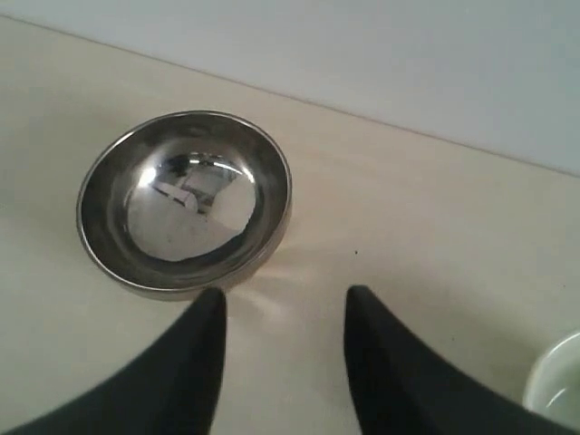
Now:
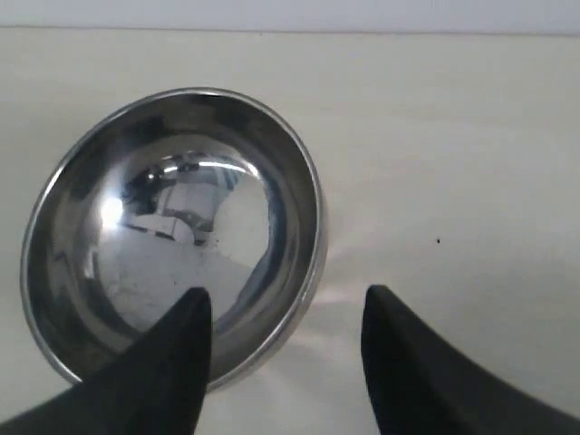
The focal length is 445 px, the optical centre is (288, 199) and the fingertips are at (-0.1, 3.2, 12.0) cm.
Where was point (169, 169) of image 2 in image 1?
[193, 161]
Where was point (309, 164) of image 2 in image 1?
[288, 176]
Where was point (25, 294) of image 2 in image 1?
[79, 211]
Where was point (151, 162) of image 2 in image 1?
[183, 152]
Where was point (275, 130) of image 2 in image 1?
[272, 153]
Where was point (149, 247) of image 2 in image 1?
[168, 206]
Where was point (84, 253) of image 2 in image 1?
[121, 198]
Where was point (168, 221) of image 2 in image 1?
[183, 193]
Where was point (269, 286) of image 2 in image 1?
[242, 246]
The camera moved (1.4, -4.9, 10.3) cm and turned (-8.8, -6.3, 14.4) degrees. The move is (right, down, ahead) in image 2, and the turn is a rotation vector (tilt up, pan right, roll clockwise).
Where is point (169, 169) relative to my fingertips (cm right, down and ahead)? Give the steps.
Match in image 1: (193, 161)
Lens distortion: small
Without the rotation = (193, 161) rotated by (8.8, 6.3, -14.4) degrees = (226, 112)
Parallax in x = 226 - 169 = 57 px
Pixels from centre = 226 - 288 = -62 px
Depth = (focal length * move right - pixels from centre * move ahead) / parallax = (445 * 1.4 - (-62) * 10.3) / 57 = (623 - (-638.6)) / 57 = 1261.6 / 57 = 22.1 cm
Right of the camera = (x - centre x) * depth / focal length = (169 - 288) * 22.1 / 445 = -5.9 cm
Down from the camera = (y - centre y) * depth / focal length = (169 - 199) * 22.1 / 445 = -1.5 cm
From the fingertips = (right, down, depth) - fingertips = (-5.9, -1.5, 22.1) - (-0.1, 3.2, 12.0) = (-5.8, -4.7, 10.1) cm
If I closed now, would that point be between the fingertips? no
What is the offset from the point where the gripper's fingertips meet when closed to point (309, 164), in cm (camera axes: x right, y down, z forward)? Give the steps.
Match in image 1: (288, 176)
Lens distortion: small
Without the rotation = (288, 176) rotated by (8.8, 6.3, -14.4) degrees = (323, 101)
Parallax in y = 101 - 164 = -63 px
Pixels from centre = 101 - 199 = -98 px
Depth = (focal length * move down - pixels from centre * move ahead) / parallax = (445 * (-4.9) - (-98) * 10.3) / (-63) = (-2180.5 - (-1009.4)) / (-63) = -1171.1 / (-63) = 18.6 cm
Right of the camera = (x - centre x) * depth / focal length = (309 - 288) * 18.6 / 445 = 0.9 cm
Down from the camera = (y - centre y) * depth / focal length = (164 - 199) * 18.6 / 445 = -1.5 cm
From the fingertips = (right, down, depth) - fingertips = (0.9, -1.5, 18.6) - (-0.1, 3.2, 12.0) = (1.0, -4.7, 6.6) cm
If I closed now, would that point be between the fingertips? no
